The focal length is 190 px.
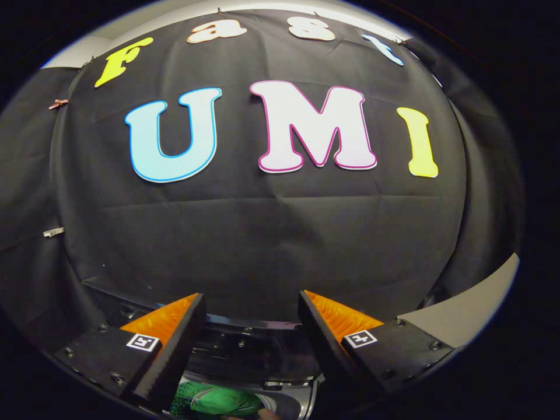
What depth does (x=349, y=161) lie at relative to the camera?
511 mm

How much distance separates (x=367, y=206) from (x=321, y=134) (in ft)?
0.902

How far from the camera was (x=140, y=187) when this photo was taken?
0.458 meters

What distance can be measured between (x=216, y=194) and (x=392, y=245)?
594 millimetres

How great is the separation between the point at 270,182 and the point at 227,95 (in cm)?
32.5

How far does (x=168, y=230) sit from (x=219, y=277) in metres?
0.227

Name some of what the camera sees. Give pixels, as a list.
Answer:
- pale wall panel (457, 318)
- green cloth (218, 402)

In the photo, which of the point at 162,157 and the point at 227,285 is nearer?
the point at 162,157

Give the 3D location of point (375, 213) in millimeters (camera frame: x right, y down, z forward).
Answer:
(299, 10, 545)

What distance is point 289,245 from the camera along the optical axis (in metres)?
0.537

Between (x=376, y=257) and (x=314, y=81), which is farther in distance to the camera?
(x=376, y=257)

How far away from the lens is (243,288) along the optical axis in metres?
0.547

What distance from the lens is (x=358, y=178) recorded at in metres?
0.522

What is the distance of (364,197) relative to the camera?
53.3 cm

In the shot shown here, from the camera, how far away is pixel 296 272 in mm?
552

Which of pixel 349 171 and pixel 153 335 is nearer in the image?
pixel 153 335

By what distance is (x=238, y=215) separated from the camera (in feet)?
1.665

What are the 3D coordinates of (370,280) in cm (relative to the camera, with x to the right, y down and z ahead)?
(32.9, 27.7, 58.0)
